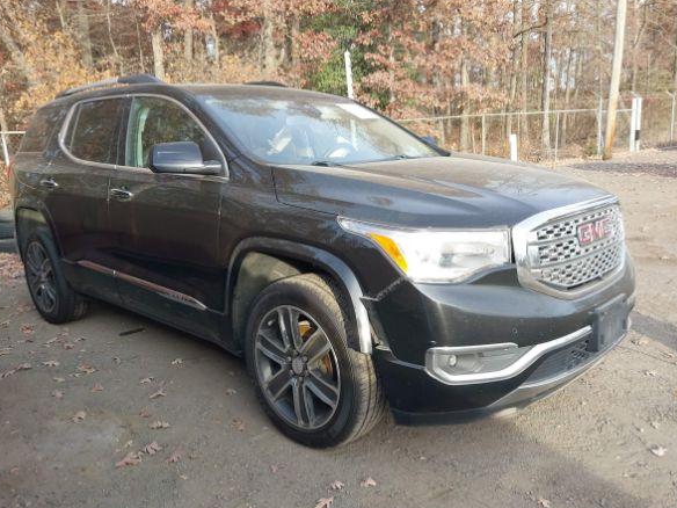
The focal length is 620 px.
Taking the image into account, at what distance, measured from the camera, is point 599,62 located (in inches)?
1361

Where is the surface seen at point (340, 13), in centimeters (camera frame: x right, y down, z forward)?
(6, -783, 2016)

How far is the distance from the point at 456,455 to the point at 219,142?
2.15 metres

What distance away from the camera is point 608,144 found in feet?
60.9

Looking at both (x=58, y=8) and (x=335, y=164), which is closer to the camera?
(x=335, y=164)

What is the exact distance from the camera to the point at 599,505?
2.67m

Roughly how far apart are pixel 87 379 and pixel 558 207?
3.22 metres

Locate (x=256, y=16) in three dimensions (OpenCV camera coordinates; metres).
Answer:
(-2.58, -7.47, 19.49)

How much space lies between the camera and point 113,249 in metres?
4.32

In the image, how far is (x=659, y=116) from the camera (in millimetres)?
28979

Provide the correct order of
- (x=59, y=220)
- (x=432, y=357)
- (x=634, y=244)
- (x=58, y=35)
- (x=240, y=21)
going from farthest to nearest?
(x=240, y=21)
(x=58, y=35)
(x=634, y=244)
(x=59, y=220)
(x=432, y=357)

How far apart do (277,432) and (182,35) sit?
19.3m

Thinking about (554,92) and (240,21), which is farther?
(554,92)

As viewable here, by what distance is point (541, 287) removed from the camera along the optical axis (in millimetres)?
2772

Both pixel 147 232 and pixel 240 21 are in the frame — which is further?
pixel 240 21

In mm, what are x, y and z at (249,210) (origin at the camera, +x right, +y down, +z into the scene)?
(-470, -230, 3271)

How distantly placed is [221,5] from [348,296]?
19576 millimetres

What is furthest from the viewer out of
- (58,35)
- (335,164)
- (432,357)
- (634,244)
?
(58,35)

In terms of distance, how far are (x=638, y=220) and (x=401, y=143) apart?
5608 mm

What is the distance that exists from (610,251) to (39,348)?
4.15m

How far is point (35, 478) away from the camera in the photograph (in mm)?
3026

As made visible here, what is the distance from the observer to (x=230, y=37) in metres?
22.1

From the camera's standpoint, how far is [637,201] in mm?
10230
